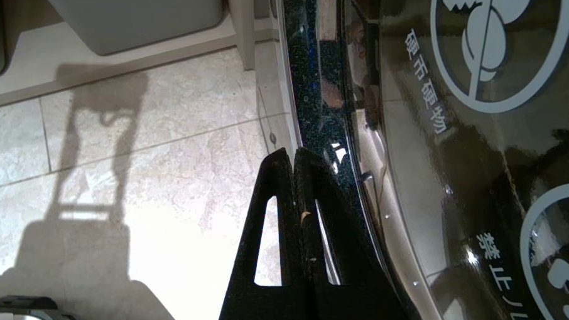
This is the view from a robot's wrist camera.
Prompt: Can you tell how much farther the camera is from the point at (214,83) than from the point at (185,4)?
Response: 10.5cm

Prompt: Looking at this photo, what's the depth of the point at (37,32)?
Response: 67.6cm

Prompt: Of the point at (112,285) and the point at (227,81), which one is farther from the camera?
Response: the point at (227,81)

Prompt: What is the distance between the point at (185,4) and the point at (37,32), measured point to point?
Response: 27.9cm

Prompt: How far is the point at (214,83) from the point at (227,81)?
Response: 2.3cm

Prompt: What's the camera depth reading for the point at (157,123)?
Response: 68.9cm

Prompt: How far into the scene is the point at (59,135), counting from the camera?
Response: 67.3cm

